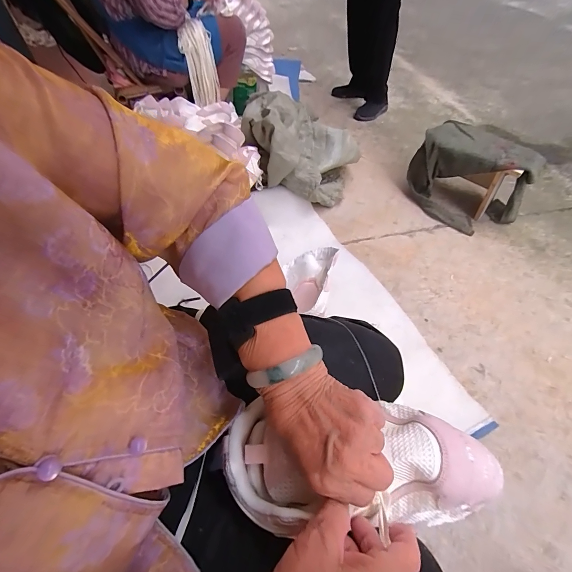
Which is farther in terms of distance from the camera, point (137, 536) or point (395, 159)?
point (395, 159)

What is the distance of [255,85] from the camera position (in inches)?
53.90

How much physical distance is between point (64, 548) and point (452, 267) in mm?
1139

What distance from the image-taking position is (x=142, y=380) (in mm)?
208

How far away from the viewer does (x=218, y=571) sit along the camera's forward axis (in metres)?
0.248

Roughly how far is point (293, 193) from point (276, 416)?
1.001 metres

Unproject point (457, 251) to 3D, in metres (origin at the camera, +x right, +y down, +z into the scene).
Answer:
(0.622, -0.127, 1.092)

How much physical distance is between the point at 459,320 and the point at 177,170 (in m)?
0.951

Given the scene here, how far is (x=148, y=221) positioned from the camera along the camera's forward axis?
0.735 feet

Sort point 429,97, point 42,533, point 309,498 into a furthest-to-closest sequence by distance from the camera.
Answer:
point 429,97 → point 309,498 → point 42,533

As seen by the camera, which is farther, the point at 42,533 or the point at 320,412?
the point at 320,412

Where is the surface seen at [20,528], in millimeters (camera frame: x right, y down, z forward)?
(-131, 120, 148)

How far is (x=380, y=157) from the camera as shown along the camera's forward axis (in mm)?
1448

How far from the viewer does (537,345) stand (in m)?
0.893

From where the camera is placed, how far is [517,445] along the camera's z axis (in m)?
0.721

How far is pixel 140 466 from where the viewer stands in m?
0.192

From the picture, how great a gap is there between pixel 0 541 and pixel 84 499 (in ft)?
0.112

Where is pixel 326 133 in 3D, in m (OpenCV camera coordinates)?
(0.153, -0.584, 1.148)

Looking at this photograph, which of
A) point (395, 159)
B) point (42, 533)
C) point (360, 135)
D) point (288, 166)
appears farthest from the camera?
point (360, 135)

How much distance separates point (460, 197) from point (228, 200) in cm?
145.9

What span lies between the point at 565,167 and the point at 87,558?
2.137 metres

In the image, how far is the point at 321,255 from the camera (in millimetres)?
604

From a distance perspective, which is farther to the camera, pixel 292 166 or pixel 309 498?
pixel 292 166
